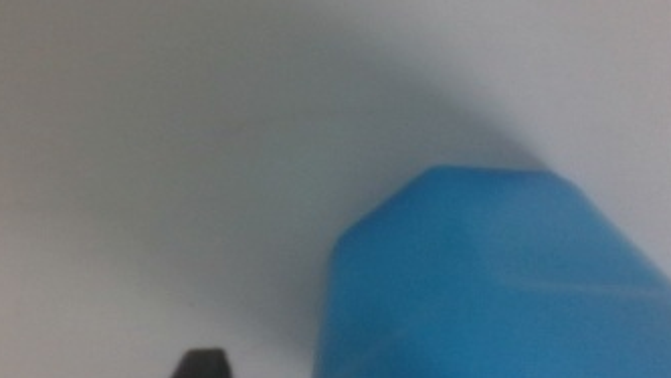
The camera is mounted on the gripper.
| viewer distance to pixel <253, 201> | 0.14 metres |
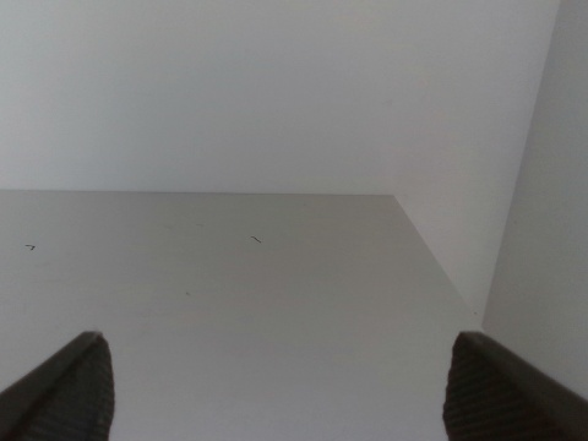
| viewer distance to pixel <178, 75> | 0.61 metres |
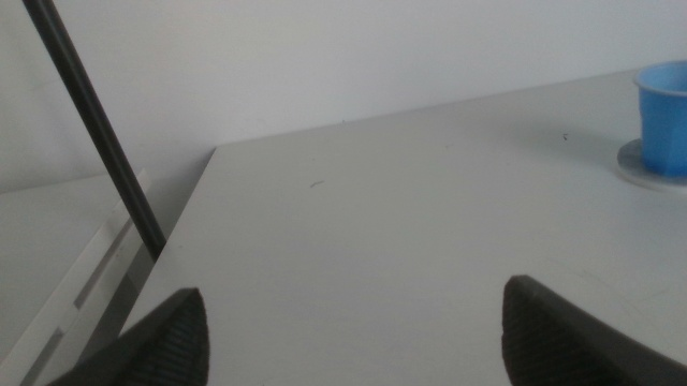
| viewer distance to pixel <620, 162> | 0.44 metres |
